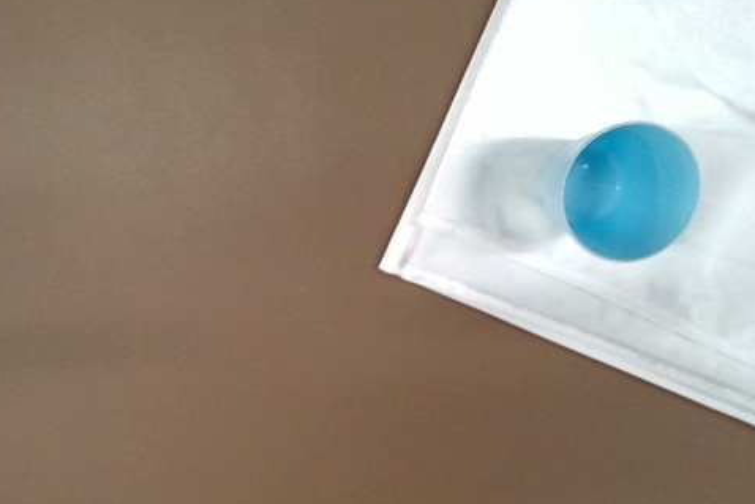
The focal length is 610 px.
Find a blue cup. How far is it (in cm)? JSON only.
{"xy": [624, 185], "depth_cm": 40.1}
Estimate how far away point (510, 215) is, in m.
0.417
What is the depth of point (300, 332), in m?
0.443
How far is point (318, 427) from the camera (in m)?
0.463
